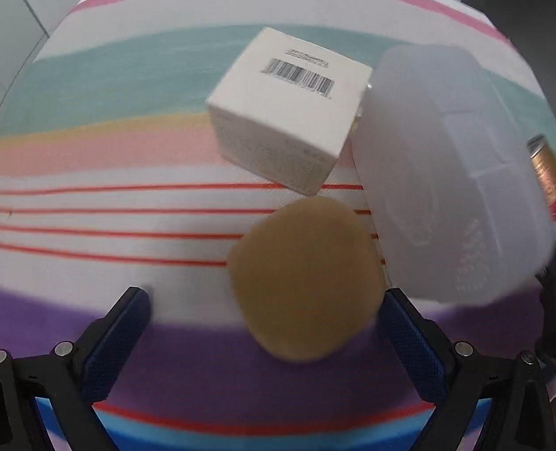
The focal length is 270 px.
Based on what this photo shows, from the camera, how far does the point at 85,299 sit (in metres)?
0.107

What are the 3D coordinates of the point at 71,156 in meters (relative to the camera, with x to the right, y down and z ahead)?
(-0.122, -0.040, 0.123)

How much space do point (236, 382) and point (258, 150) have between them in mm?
100

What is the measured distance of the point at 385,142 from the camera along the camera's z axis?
0.288 ft

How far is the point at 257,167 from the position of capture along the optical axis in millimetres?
120

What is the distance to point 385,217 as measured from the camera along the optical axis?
0.109 meters

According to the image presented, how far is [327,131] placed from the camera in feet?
0.279

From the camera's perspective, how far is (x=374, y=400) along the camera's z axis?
10.5cm

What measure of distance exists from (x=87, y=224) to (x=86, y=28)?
19.8 centimetres

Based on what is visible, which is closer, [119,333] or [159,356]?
[119,333]

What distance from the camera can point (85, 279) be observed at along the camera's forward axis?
10.9 cm

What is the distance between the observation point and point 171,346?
106 mm

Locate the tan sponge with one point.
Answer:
[305, 281]

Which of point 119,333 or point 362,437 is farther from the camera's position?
point 362,437

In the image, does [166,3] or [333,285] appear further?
[166,3]

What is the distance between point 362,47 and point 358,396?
211 mm

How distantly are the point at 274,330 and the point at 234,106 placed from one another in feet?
0.277

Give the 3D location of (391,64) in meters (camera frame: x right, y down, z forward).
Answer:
(0.036, -0.049, 0.068)
